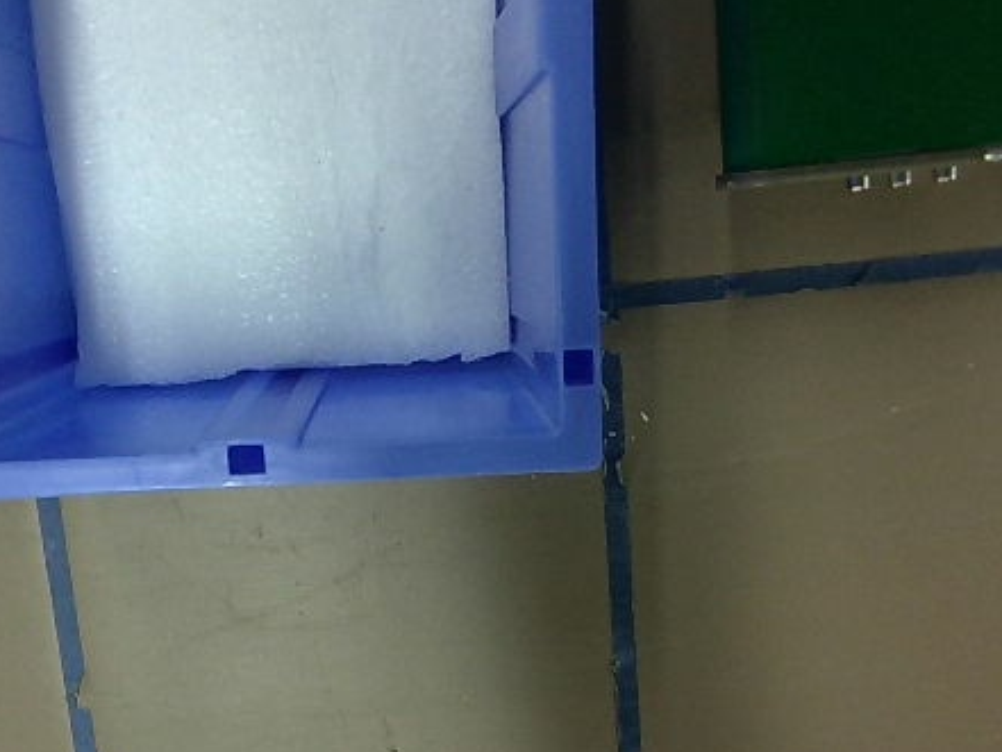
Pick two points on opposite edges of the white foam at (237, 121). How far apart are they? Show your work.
Physical size ≈ 16.3 cm
Endpoints: (49, 130), (494, 111)
Size in pixels = √((494 − 49)² + (130 − 111)²) = 445 px
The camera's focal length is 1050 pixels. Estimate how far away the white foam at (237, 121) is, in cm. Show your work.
Distance from the camera = focal length × physical size ÷ size in pixels = 1050 × 16.3 ÷ 445 = 38.5 cm
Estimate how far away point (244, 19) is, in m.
0.379
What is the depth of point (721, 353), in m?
0.429
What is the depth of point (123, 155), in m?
0.389
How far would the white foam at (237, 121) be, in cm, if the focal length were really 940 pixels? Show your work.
Distance from the camera = focal length × physical size ÷ size in pixels = 940 × 16.3 ÷ 445 = 34.4 cm
